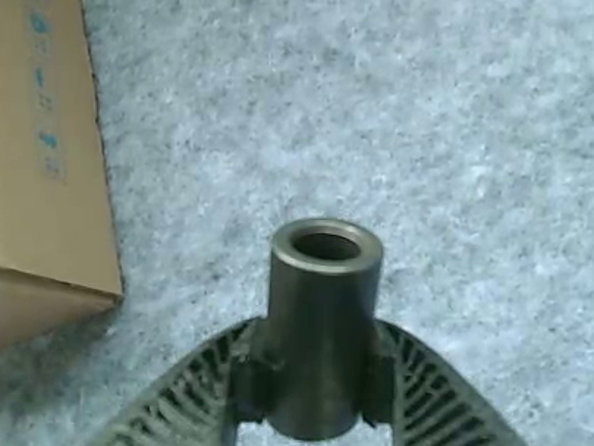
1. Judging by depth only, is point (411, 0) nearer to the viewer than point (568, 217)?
no
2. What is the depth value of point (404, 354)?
110 mm
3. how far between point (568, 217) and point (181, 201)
118 mm
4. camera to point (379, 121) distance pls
192 mm
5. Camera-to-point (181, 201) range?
215 mm
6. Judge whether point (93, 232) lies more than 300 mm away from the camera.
no
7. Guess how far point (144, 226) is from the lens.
218 mm
